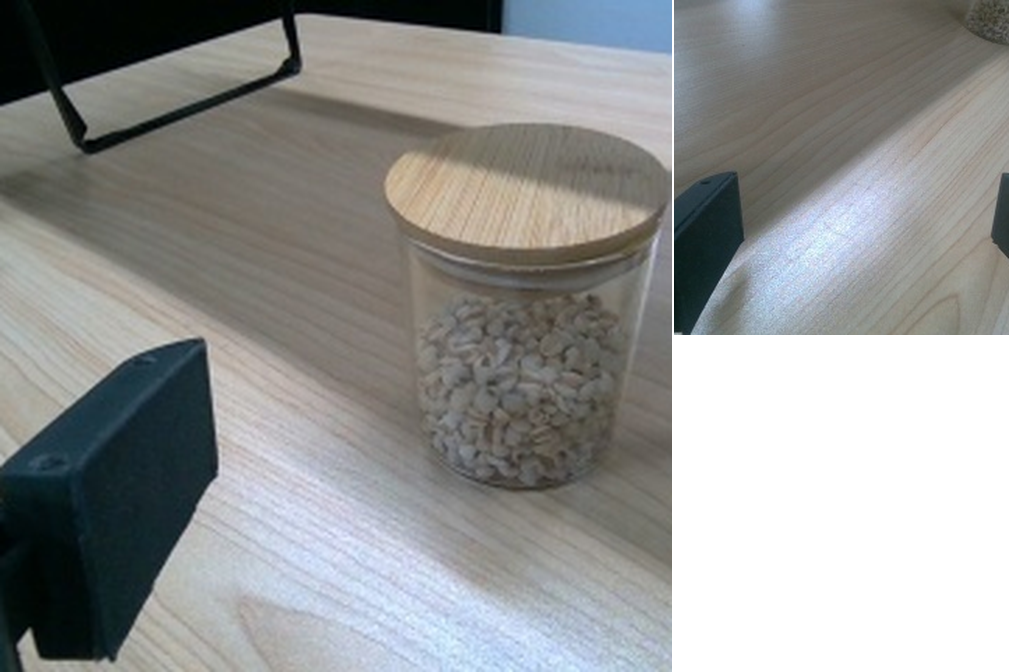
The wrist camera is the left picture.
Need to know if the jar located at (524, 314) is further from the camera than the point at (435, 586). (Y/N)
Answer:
N
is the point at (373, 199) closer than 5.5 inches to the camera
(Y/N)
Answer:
N
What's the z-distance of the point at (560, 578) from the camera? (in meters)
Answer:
0.146 meters
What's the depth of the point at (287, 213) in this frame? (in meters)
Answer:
0.321 meters
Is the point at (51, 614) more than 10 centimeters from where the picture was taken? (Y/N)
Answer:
N
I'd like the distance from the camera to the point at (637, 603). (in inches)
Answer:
5.4 inches
